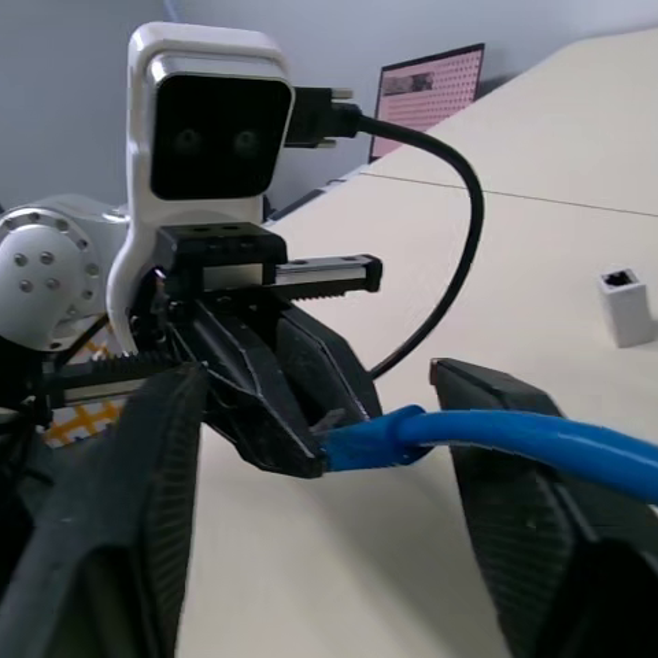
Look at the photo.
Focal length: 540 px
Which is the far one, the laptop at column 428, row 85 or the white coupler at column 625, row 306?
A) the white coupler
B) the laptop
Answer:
B)
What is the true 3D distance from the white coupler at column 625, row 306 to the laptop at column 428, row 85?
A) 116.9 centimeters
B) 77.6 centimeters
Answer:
B)
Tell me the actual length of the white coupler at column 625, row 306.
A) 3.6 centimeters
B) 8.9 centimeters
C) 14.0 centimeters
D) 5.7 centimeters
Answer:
A)
